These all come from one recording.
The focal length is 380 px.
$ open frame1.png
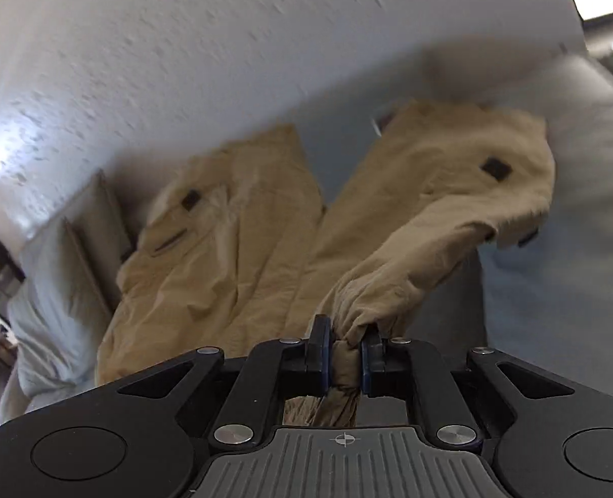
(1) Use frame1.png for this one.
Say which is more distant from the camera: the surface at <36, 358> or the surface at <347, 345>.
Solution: The surface at <36, 358>
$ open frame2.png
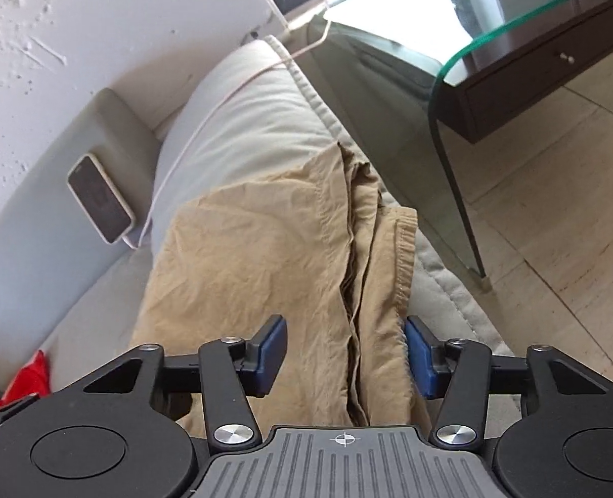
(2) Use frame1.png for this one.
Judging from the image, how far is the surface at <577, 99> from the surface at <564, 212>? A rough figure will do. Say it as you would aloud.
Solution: Twenty-two centimetres
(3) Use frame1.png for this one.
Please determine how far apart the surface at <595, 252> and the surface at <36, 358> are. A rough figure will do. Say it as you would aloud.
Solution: One hundred sixty-six centimetres
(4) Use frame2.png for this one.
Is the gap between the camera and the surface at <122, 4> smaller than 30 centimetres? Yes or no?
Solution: No
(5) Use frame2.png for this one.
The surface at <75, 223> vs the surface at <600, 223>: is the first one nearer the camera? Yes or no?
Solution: No
